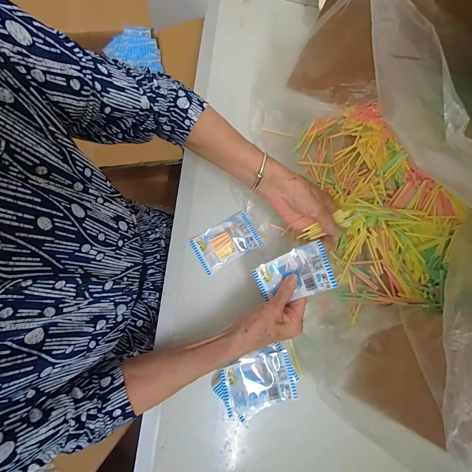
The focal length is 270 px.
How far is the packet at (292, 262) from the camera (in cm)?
36.6
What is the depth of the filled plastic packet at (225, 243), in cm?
44.2
